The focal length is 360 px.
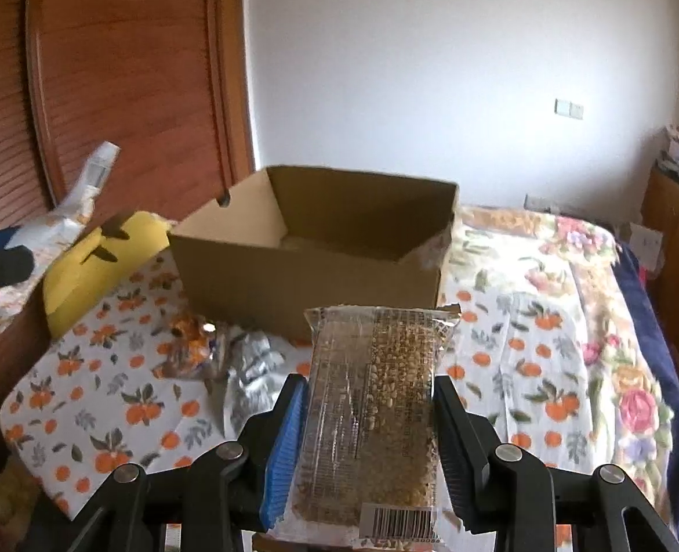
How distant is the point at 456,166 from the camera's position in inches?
76.53

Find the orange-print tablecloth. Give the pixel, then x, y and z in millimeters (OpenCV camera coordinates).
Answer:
(499, 372), at (169, 102, 341)

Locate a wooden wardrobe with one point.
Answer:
(87, 82)

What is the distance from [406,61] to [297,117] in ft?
2.542

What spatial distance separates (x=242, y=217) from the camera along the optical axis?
0.501 metres

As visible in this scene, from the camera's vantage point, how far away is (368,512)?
0.084 m

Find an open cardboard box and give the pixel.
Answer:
[319,250]

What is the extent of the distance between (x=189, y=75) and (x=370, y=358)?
4.046ft

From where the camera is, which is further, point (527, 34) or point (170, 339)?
point (527, 34)

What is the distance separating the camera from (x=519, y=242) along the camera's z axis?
1090 millimetres

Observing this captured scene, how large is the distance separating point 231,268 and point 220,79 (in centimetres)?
108.3

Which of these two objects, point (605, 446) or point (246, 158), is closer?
point (605, 446)

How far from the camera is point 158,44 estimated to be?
2.674 ft

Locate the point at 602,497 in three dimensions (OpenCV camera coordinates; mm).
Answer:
(55, 47, 49)

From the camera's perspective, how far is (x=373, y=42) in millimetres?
1703

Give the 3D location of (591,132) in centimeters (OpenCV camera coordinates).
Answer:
(136.7, -81.9, 149.6)

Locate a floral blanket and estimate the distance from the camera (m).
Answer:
(609, 285), 0.853 m

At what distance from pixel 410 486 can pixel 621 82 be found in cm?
219.9

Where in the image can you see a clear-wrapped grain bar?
(377, 407)

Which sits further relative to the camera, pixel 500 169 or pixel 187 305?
pixel 500 169

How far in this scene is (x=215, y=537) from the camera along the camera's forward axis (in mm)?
49

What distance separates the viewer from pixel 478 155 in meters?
1.852
